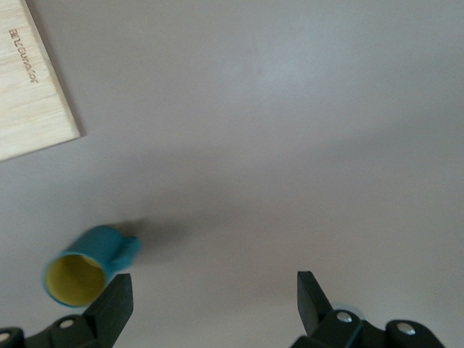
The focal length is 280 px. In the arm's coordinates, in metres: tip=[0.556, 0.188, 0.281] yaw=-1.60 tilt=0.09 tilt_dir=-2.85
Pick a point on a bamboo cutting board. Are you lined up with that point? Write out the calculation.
Bamboo cutting board: pixel (30, 94)
Spot straight below the gripper: (219, 177)
Offset right in the picture ≈ -0.261 m
Offset up in the picture ≈ 0.126 m
Picture right, in the arm's axes = (cos(yaw), sin(yaw)) = (cos(-1.60), sin(-1.60)) = (-0.029, -1.000)
Picture up, in the arm's axes = (-sin(yaw), cos(yaw)) = (1.000, -0.029)
Move = offset right × picture right + offset up × picture up = -0.261 × (-0.029, -1.000) + 0.126 × (1.000, -0.029) = (0.134, 0.257) m
Target = tip + move = (0.556, 0.188) + (0.134, 0.257) = (0.690, 0.445) m
Distance to move = √(0.134² + 0.257²) = 0.290 m
Lined up (within 0.02 m)? 0.290 ≥ 0.02, so no
